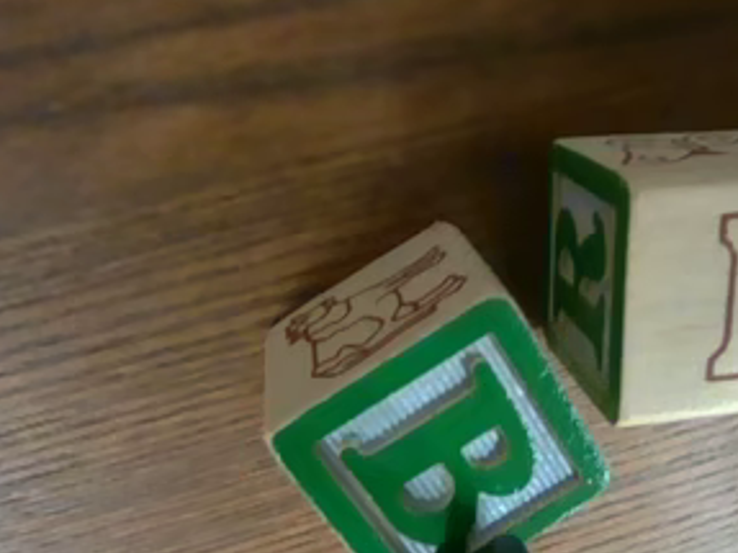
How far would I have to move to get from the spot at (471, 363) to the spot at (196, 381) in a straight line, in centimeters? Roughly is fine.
around 5 cm
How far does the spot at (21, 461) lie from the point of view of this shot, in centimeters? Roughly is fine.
around 12 cm
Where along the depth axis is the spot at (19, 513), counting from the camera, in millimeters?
around 122 mm
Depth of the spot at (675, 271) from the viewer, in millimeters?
around 88 mm
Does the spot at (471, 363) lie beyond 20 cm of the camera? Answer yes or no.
no
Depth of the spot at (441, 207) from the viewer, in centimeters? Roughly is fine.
around 11 cm
